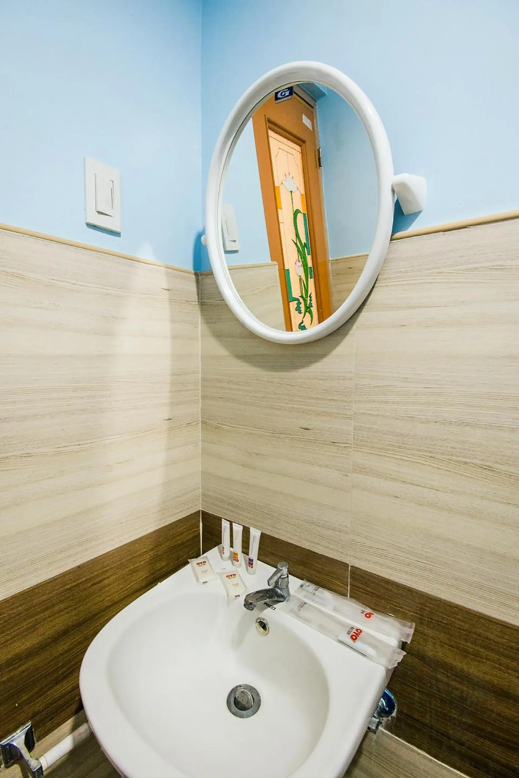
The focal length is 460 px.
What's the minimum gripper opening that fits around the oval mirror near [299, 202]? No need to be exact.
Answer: About 30 centimetres
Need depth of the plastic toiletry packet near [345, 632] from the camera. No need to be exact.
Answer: About 67 centimetres
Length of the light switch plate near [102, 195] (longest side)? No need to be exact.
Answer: About 11 centimetres
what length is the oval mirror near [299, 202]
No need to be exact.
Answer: About 45 centimetres
